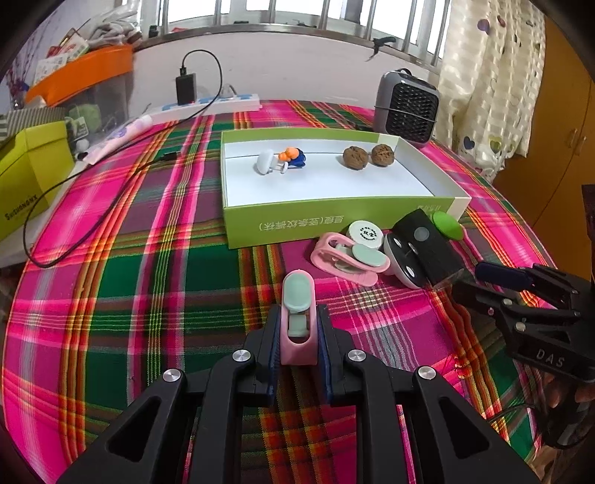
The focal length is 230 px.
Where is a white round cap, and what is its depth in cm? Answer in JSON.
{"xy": [362, 232], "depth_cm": 15.6}
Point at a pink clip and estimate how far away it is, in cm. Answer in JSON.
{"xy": [325, 254], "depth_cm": 14.6}
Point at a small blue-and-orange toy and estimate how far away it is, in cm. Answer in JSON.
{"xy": [294, 157], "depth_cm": 22.5}
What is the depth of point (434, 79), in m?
0.49
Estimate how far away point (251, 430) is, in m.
0.09
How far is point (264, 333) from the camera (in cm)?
9.2
